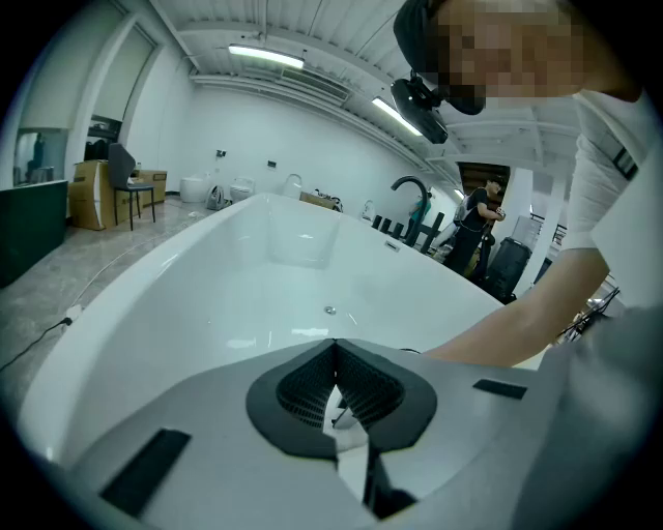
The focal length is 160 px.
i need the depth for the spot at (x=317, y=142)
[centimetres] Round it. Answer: 294 cm
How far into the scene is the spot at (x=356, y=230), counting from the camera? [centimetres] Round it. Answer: 104 cm
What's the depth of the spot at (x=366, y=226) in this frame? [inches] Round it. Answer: 38 in
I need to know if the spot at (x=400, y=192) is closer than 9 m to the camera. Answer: Yes
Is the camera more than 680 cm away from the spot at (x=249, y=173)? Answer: No
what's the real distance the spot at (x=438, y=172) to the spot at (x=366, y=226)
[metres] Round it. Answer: 4.53 m
